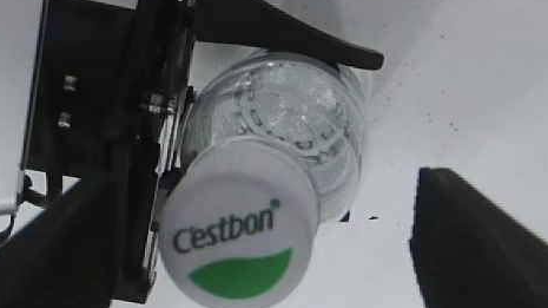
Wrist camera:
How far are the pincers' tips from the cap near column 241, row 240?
approximately 0.009 meters
